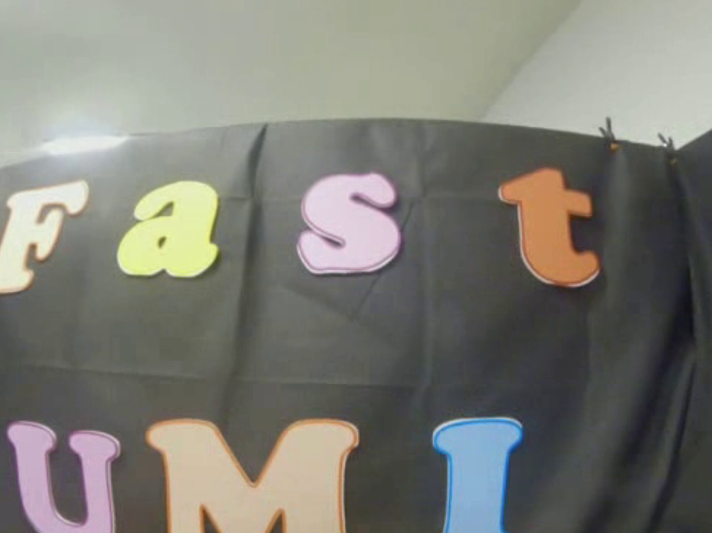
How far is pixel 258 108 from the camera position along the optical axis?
237.6cm

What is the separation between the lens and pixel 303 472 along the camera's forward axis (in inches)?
27.58

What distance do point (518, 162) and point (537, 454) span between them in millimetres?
664

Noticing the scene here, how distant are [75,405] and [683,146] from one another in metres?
1.52

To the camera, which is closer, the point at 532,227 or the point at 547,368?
the point at 547,368

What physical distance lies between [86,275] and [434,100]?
6.672 feet

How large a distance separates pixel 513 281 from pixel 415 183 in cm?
28.8

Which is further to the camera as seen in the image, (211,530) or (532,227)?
(532,227)

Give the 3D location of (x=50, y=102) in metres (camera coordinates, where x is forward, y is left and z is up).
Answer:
(1.952, 1.544, 1.089)

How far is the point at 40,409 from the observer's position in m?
0.72

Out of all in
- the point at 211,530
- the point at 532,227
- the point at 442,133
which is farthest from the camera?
the point at 442,133

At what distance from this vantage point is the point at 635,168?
3.100ft

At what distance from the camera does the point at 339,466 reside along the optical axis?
2.315 feet

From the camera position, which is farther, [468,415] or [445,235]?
[445,235]

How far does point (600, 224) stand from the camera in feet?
2.92

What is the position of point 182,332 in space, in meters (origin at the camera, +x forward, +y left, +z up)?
(0.794, 0.313, -0.126)

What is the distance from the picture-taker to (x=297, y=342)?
787mm

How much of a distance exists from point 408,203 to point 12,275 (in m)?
0.87

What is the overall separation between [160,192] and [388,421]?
2.257 ft

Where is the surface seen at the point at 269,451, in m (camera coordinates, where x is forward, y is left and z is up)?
(0.713, 0.144, -0.348)

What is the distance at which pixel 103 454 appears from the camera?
691mm

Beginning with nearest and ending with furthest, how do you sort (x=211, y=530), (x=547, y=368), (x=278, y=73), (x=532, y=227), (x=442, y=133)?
(x=211, y=530)
(x=547, y=368)
(x=532, y=227)
(x=442, y=133)
(x=278, y=73)

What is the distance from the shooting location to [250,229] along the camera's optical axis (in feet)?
2.88
